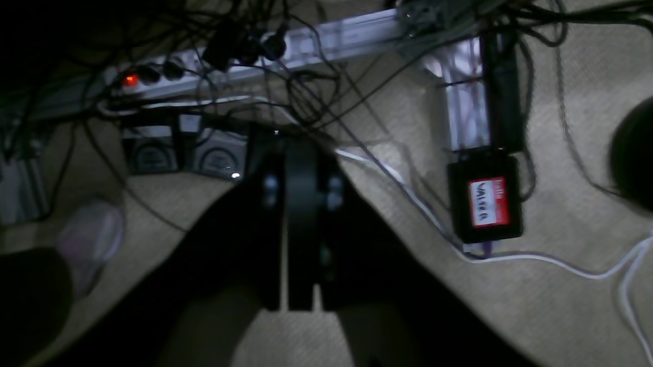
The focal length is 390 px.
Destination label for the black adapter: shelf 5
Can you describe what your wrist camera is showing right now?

I see a dim, cluttered stretch of beige floor covered with tangled dark and pale cables. A long light-coloured strip with plugs and a small red light runs along the upper left, and black adapters sit nearby. A dark, blurry shape, probably my gripper, fills the lower middle.

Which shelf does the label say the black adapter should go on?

The label says it should go on shelf 5.

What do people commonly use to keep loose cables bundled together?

Cable ties or hook-and-loop straps

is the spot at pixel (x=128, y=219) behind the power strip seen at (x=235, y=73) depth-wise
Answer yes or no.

yes

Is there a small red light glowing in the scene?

Yes, a small red light is glowing at the upper left.

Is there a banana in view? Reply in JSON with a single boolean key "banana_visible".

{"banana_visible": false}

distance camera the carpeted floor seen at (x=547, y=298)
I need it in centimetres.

79.1

